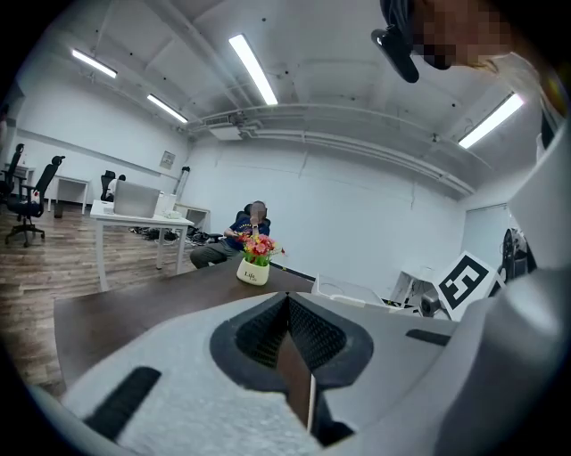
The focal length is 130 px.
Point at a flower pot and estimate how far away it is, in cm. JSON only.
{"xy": [248, 272], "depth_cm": 47.3}
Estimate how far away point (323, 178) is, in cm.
266.9
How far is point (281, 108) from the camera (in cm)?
236.4
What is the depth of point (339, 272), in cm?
247.5
